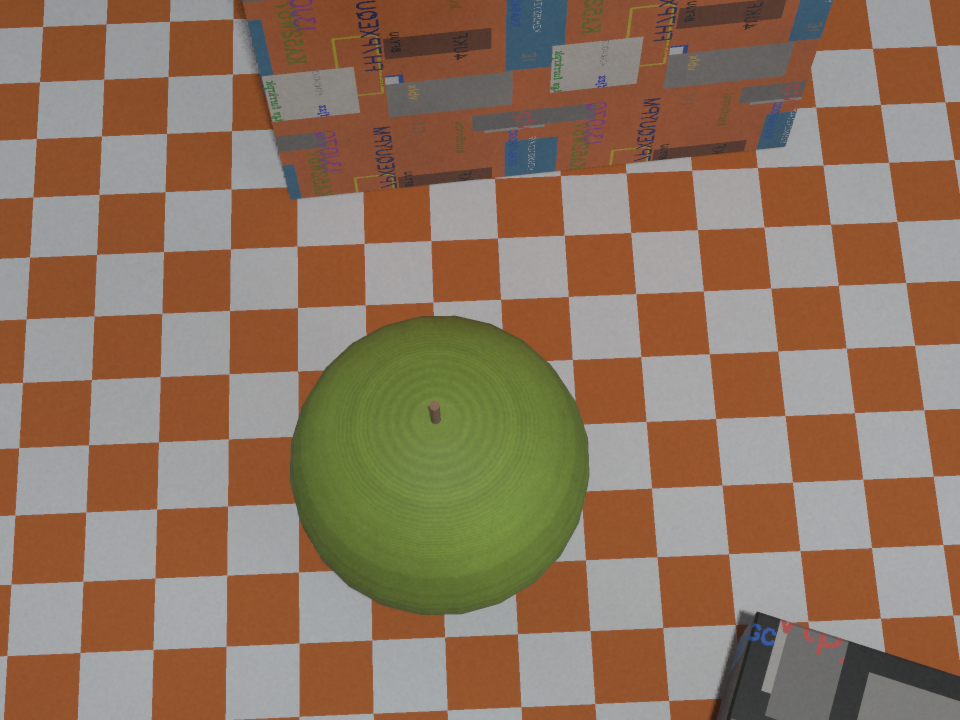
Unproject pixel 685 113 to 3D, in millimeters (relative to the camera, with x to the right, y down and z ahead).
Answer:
(60, -72, 509)

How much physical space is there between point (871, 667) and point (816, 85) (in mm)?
193

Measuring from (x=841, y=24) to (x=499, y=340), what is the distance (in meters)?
0.18

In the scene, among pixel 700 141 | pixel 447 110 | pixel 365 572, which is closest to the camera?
pixel 365 572

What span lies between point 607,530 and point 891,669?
0.09 m

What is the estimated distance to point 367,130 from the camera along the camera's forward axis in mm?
496

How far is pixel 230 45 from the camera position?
1.808 ft

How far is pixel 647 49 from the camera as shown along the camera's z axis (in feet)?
1.55

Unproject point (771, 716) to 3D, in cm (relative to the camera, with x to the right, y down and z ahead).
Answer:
(7.3, 8.9, 43.8)

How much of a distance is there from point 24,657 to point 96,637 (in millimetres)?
20

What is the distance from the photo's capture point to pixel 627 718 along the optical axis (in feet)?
1.55

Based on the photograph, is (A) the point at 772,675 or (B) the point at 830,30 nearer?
(A) the point at 772,675

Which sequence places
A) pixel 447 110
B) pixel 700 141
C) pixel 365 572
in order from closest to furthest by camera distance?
1. pixel 365 572
2. pixel 447 110
3. pixel 700 141

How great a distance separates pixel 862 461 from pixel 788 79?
111mm

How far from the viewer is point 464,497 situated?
0.42 metres

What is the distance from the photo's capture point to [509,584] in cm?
44.3

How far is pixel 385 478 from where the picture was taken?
426mm

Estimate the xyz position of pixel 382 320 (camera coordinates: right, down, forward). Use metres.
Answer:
(-0.029, -0.012, 0.517)

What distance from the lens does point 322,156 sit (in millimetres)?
507

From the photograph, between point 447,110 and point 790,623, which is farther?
point 447,110

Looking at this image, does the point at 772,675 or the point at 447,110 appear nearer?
the point at 772,675

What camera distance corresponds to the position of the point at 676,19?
1.509 feet

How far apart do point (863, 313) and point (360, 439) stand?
0.17 m
